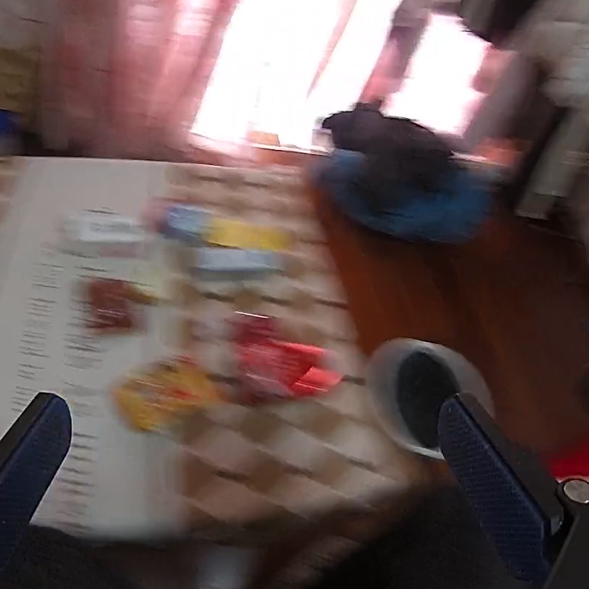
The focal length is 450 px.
How wide is the yellow wrapper at 166,391, so I know how far to open the claw? Measure in inches. Number only.
3.0
At what distance from the camera does the yellow wrapper at 166,391 appear? Measure in inches. Number only.
19.5
